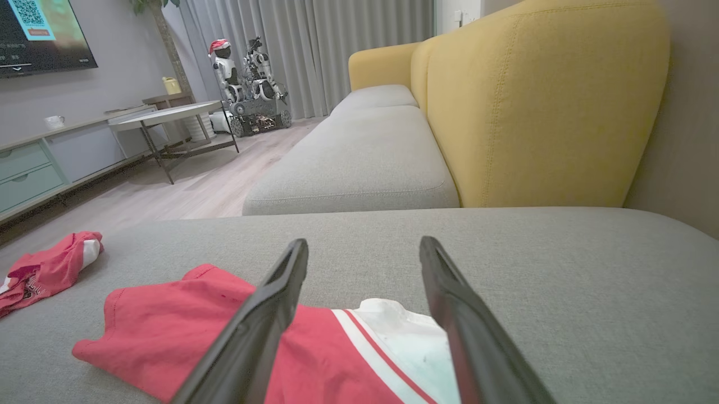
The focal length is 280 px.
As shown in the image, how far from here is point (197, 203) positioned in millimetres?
1614

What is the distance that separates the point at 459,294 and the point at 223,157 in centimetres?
278.3

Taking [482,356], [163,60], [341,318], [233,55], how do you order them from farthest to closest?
[233,55] > [163,60] > [341,318] > [482,356]

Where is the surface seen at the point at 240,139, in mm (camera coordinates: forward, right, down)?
(3059, -1325, -948)

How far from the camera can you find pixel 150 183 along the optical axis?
2.10 metres

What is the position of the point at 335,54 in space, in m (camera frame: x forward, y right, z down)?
(3.383, -0.300, -2.107)

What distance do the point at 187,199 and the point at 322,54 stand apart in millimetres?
2665

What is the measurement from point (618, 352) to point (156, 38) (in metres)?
4.23

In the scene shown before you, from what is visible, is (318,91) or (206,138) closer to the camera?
(206,138)

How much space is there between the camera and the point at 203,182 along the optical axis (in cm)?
193.1

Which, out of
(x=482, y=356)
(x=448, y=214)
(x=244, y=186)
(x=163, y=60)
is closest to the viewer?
(x=482, y=356)

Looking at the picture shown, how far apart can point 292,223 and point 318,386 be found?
325 millimetres

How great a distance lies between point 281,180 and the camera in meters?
0.74

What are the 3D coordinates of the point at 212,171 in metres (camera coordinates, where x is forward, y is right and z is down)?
(2.147, -1.155, -0.416)

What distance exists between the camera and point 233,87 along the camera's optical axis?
3360mm

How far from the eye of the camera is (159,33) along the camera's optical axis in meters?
2.92

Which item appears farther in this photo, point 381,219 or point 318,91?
point 318,91

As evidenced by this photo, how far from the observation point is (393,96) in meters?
1.94

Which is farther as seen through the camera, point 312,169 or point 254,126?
point 254,126

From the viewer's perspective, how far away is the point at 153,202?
5.674 feet

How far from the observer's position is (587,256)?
0.32 meters

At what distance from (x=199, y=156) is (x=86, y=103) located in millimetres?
940

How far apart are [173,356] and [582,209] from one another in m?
0.59
